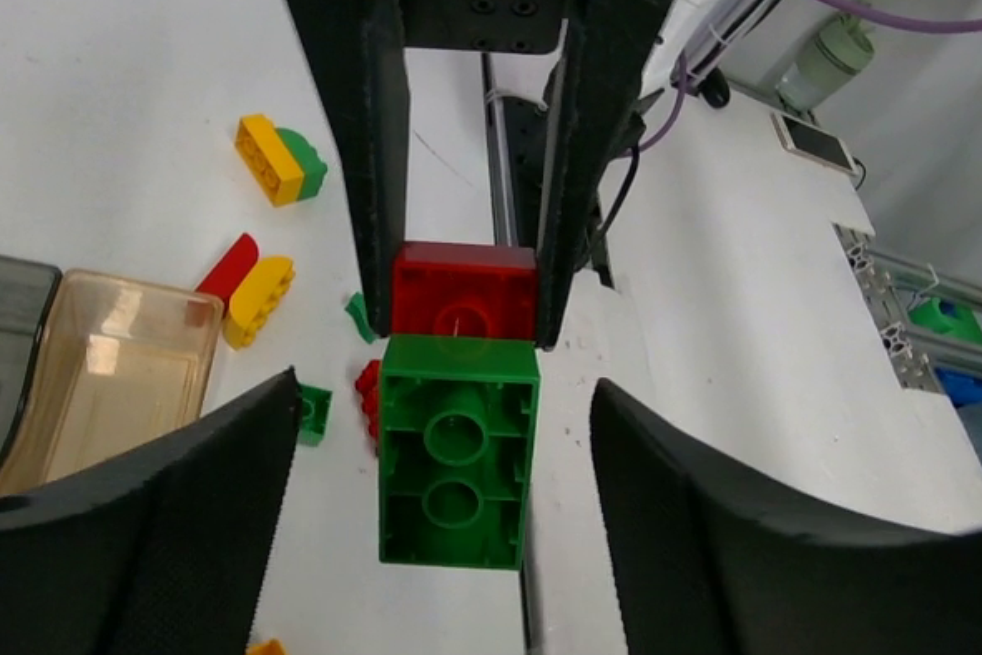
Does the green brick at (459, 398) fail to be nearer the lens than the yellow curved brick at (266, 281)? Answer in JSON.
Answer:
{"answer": "no"}
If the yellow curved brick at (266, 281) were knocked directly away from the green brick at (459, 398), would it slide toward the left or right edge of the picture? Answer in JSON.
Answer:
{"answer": "left"}
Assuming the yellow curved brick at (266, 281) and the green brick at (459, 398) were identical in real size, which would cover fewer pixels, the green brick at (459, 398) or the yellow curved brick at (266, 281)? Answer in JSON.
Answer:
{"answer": "the yellow curved brick"}
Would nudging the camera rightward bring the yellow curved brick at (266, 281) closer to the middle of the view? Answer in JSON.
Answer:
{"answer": "no"}
